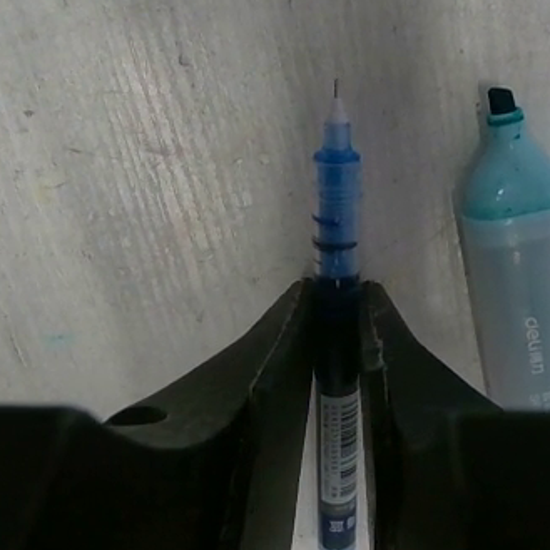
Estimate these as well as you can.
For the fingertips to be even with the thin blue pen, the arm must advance 10 mm.
